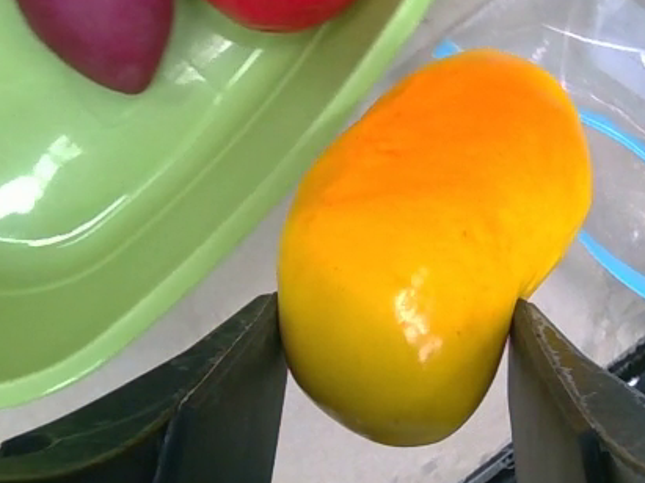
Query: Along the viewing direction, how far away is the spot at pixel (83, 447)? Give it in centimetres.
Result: about 7.5 cm
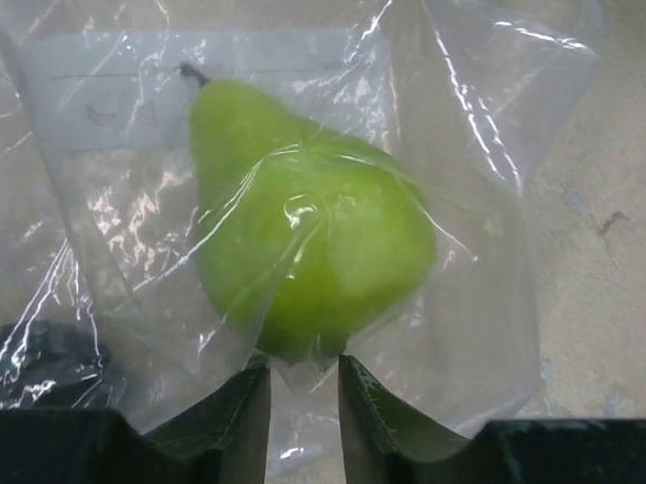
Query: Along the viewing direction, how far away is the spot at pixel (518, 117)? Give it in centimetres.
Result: about 18.5 cm
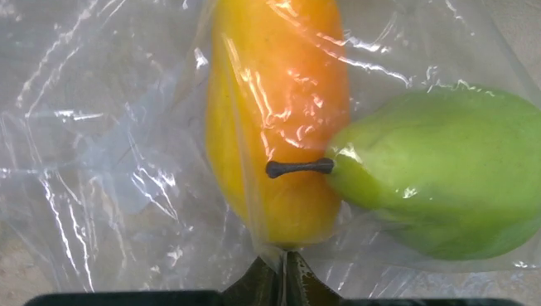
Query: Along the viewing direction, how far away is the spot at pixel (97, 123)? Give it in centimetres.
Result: about 17.7 cm
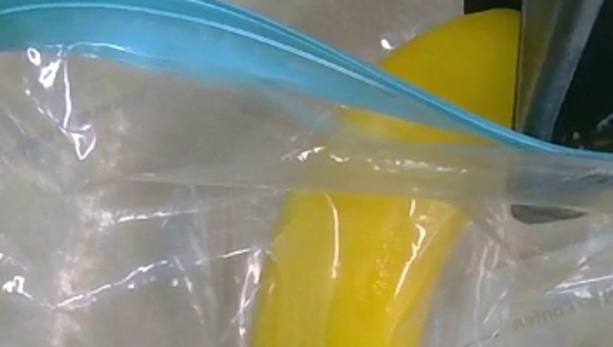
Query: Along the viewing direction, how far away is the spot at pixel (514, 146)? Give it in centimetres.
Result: about 11.1 cm
